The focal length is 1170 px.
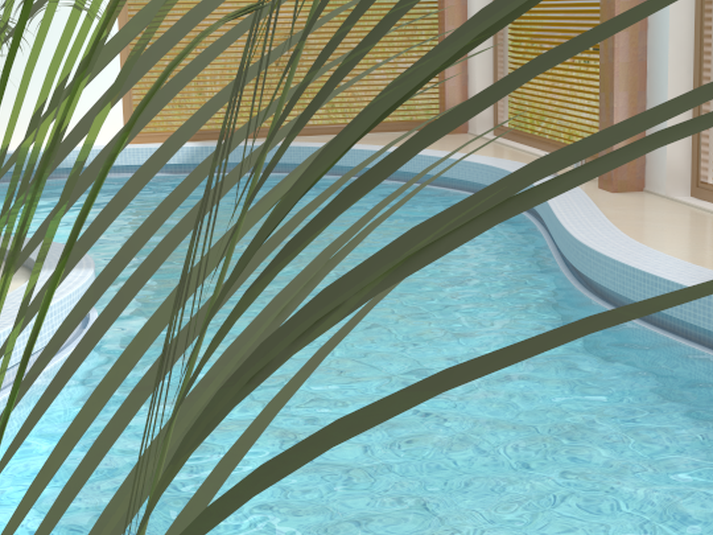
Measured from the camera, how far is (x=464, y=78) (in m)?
14.7

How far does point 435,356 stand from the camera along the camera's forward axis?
21.0ft

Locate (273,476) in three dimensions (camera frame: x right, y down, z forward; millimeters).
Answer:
(-21, 52, 299)

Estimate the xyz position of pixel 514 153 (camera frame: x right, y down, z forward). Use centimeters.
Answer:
(172, -124, 1275)

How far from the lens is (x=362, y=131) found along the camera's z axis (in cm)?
29

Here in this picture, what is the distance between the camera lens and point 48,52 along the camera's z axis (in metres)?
13.8

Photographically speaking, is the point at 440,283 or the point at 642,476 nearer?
the point at 642,476

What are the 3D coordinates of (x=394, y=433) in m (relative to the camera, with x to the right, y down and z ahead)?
(0.17, 0.74, 5.28)

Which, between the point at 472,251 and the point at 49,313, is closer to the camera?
the point at 49,313

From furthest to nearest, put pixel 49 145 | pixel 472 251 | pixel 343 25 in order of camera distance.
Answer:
pixel 472 251
pixel 49 145
pixel 343 25

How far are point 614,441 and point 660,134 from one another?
5.09m

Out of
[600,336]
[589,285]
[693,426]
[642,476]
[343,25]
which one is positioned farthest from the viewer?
[589,285]

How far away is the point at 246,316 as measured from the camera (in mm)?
7310

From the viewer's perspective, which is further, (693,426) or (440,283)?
(440,283)

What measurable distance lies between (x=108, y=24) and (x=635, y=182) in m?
10.00

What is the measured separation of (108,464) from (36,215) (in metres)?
6.52

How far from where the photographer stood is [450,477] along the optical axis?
479 cm

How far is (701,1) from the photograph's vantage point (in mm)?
9321

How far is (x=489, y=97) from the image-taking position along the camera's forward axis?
0.26m

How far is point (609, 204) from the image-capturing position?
950 cm

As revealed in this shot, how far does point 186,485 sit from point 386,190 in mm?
7558

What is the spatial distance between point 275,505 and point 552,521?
1049mm

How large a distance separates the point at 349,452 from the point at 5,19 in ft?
15.8
